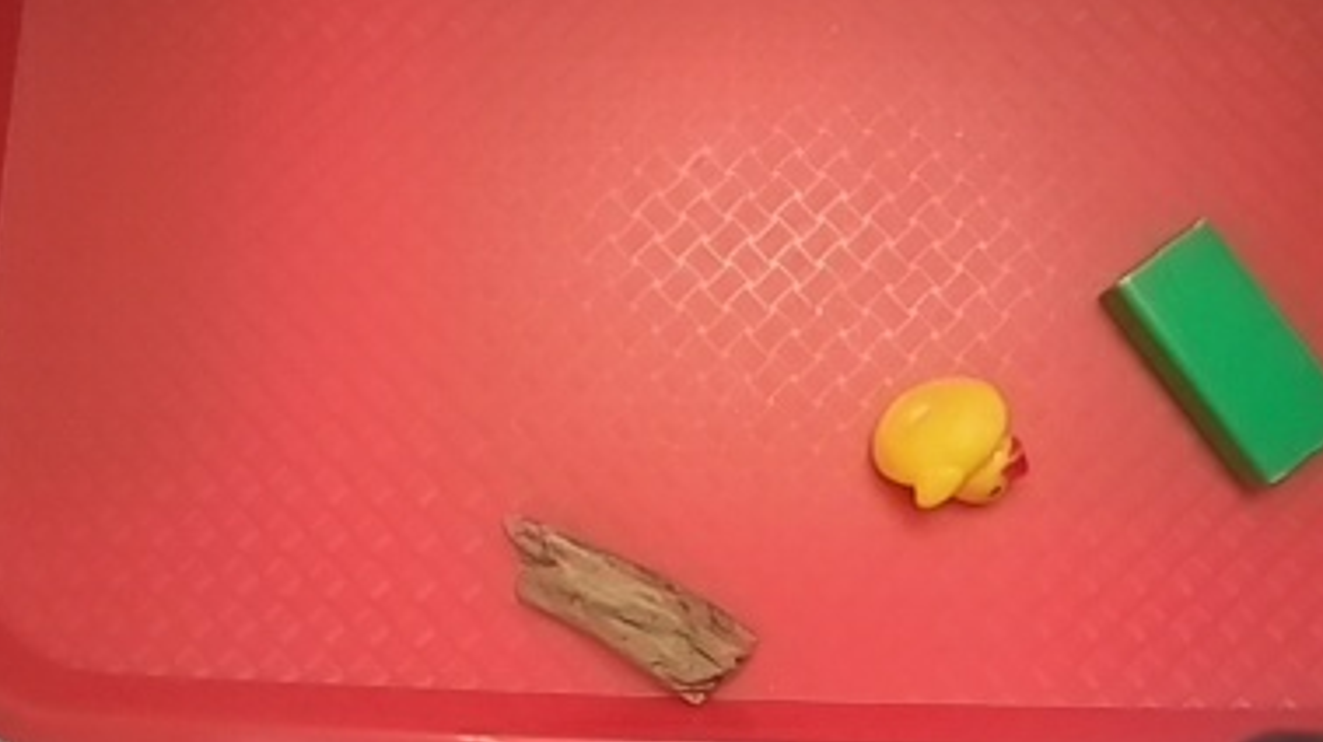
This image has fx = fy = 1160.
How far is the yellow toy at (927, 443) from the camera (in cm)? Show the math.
Actual size ≈ 3.4 cm
Opposite edges: (872, 448), (1011, 437)
Size in pixels = √((1011 − 872)² + (448 − 437)²) = 139 px
Distance = focal length × actual size ÷ size in pixels = 1160 × 3.4 ÷ 139 = 28.4 cm
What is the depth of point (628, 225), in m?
0.302
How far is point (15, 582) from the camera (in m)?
0.295
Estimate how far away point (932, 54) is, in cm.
30.6
